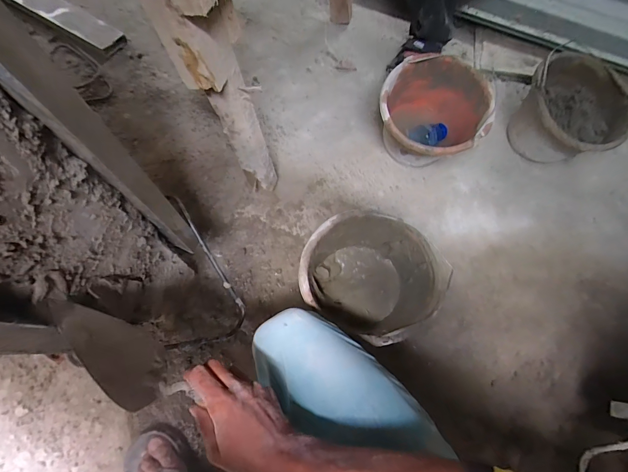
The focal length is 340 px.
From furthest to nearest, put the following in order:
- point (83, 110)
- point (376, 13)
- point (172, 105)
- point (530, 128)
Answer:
point (376, 13) → point (172, 105) → point (530, 128) → point (83, 110)

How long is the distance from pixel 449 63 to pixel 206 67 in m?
0.53

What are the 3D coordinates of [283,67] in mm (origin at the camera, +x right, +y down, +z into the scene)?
(-78, -433, 880)

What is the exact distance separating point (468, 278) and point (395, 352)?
0.783 feet

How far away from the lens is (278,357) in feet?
1.48

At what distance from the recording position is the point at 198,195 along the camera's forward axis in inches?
30.29

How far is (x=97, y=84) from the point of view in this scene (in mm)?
841

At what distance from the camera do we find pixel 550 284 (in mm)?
763

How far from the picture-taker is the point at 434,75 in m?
0.77

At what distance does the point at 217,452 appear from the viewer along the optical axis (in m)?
0.34

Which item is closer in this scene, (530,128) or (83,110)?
(83,110)

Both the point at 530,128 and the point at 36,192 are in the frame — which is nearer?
the point at 36,192

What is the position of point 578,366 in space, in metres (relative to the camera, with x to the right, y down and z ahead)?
(0.540, 0.267, 0.697)

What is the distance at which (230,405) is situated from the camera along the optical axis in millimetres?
345

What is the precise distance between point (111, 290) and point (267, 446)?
0.26 meters

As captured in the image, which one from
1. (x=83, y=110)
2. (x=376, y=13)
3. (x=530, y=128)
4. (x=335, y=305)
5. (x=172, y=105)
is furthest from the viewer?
(x=376, y=13)

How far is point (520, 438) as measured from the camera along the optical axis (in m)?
0.65

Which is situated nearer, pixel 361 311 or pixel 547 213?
pixel 361 311

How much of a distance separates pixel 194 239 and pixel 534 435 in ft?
2.39

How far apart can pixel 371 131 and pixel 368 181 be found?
0.14 m

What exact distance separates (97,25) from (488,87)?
3.073ft

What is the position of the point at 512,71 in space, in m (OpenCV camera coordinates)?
(0.512, -0.422, 0.878)

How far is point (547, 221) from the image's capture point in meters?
0.80
